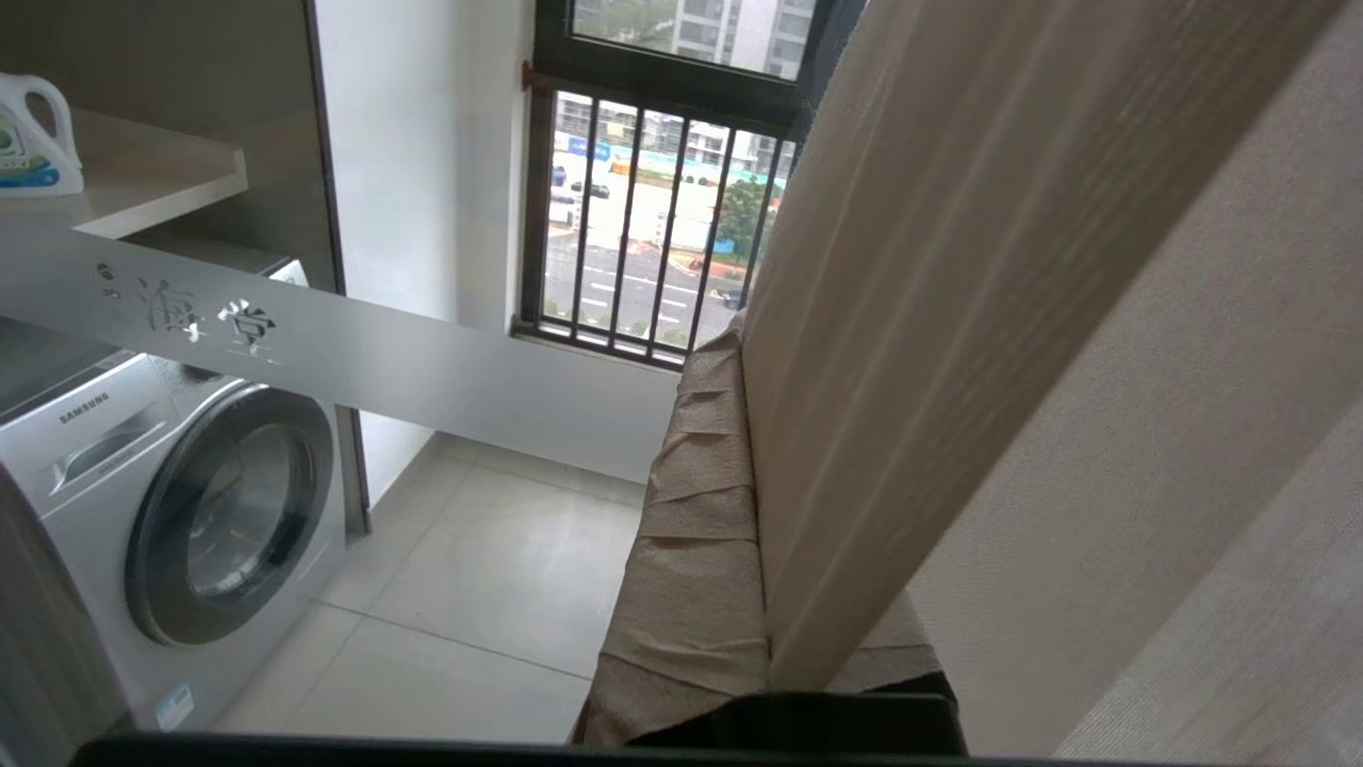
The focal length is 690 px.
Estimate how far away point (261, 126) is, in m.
1.16
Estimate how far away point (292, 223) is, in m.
1.25
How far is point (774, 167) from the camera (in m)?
1.73
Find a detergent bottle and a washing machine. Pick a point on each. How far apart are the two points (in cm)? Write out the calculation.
Detergent bottle: pixel (39, 163), depth ≈ 100.4 cm
Washing machine: pixel (173, 461), depth ≈ 101.6 cm
Difference across the image ≈ 48.6 cm
Depth difference = 101.6 - 100.4 = 1.2 cm
Distance = √(difference across the image² + depth difference²) = √(48.6² + 1.2²) = 48.6 cm
